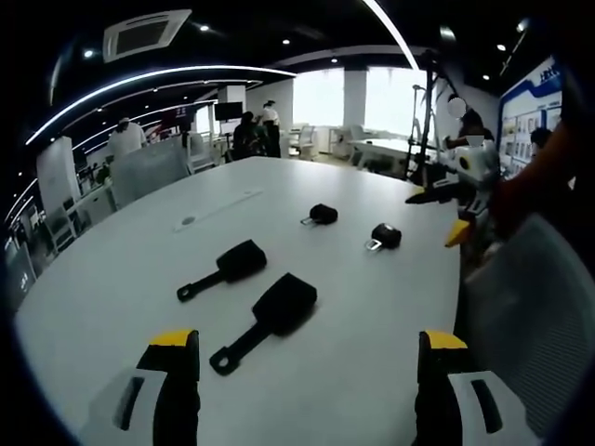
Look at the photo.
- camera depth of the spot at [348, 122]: 3.917m
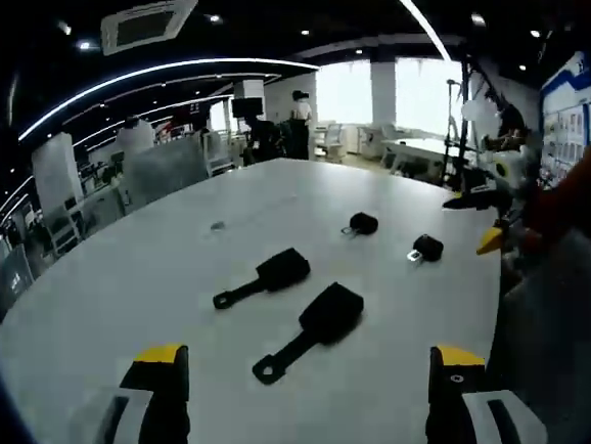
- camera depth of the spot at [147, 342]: 0.210m
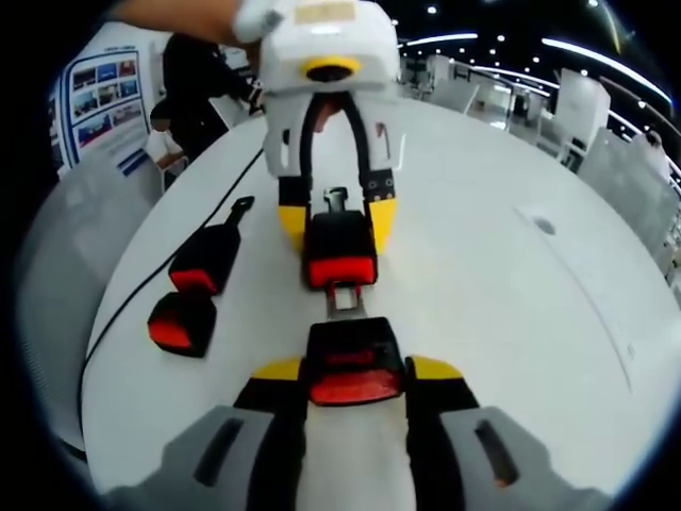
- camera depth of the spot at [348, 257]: 0.147m
